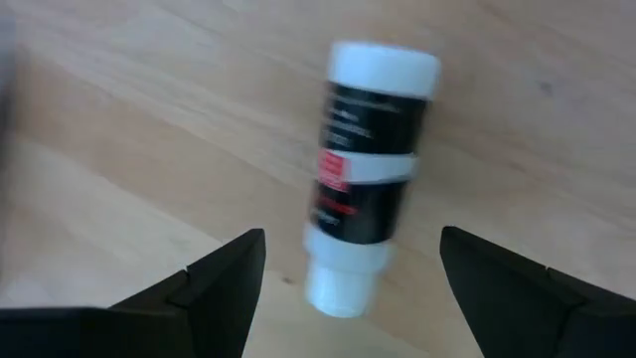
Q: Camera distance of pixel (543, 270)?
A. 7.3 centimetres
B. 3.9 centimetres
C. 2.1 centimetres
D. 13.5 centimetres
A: A
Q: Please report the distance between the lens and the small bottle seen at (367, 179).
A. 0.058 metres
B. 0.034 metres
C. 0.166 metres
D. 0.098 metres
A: D
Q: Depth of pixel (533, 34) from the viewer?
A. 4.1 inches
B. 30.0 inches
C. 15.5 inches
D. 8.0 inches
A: A
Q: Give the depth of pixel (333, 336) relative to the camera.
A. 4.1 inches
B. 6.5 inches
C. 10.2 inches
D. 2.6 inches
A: B
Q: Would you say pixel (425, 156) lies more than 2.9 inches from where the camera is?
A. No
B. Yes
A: B
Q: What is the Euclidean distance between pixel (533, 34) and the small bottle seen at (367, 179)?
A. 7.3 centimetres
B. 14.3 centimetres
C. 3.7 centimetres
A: A
